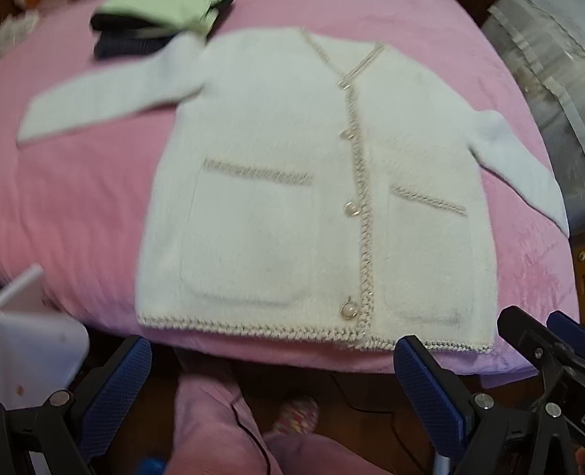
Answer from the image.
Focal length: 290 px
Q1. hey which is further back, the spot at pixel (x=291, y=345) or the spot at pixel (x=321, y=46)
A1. the spot at pixel (x=321, y=46)

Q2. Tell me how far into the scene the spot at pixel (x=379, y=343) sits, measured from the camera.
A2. 29.7 cm

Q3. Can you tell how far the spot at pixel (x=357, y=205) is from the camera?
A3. 36.3 cm

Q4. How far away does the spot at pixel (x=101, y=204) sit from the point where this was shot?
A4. 33.8 cm

